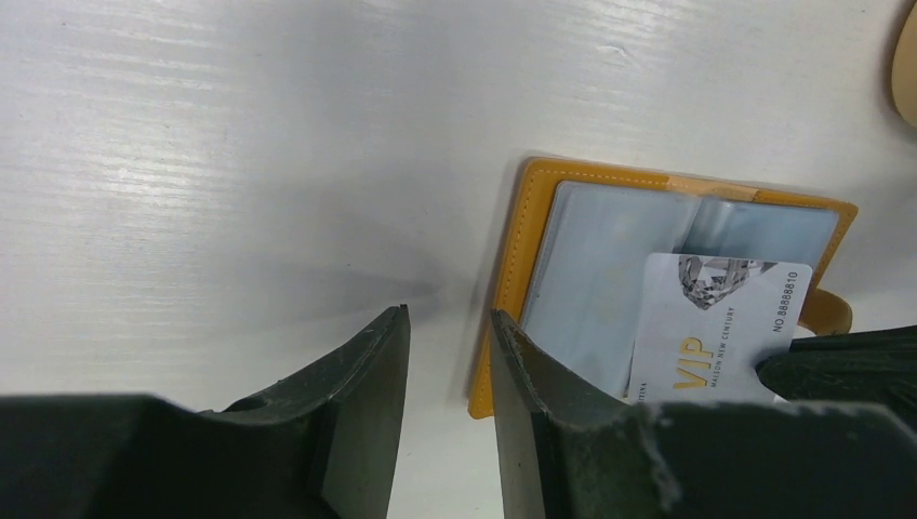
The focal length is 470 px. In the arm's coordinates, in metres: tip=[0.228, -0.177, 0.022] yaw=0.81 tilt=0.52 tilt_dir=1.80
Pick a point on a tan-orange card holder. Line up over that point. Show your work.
Tan-orange card holder: at (826, 318)
Going straight down, the gripper lands at: (438, 293)
Gap right in the image: about 0.177 m
Gap up in the image: about -0.035 m
Image right, in the arm's axes = (cos(yaw), sin(yaw)) = (cos(0.81), sin(0.81)) = (0.689, 0.724)
Image up, in the arm's axes = (-sin(yaw), cos(yaw)) = (-0.724, 0.689)
Move = gap right * image right + gap up * image up = 0.177 * (0.689, 0.724) + (-0.035) * (-0.724, 0.689) = (0.147, 0.104) m
Goal = tip + move = (0.228, -0.177) + (0.147, 0.104) = (0.375, -0.073) m
Distance to move = sqrt(0.147^2 + 0.104^2) = 0.180 m
Lined up already (within 0.02 m)? 0.180 >= 0.02, so no
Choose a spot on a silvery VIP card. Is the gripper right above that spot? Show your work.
Silvery VIP card: at (720, 308)
Going straight down, the gripper lands at: (438, 293)
Gap right in the image: about 0.104 m
Gap up in the image: about -0.012 m
Image right, in the arm's axes = (cos(yaw), sin(yaw)) = (cos(0.81), sin(0.81)) = (0.689, 0.724)
Image up, in the arm's axes = (-sin(yaw), cos(yaw)) = (-0.724, 0.689)
Move = gap right * image right + gap up * image up = 0.104 * (0.689, 0.724) + (-0.012) * (-0.724, 0.689) = (0.080, 0.067) m
Goal = tip + move = (0.228, -0.177) + (0.080, 0.067) = (0.308, -0.110) m
Distance to move = sqrt(0.080^2 + 0.067^2) = 0.104 m
Lined up (within 0.02 m)? 0.104 >= 0.02, so no
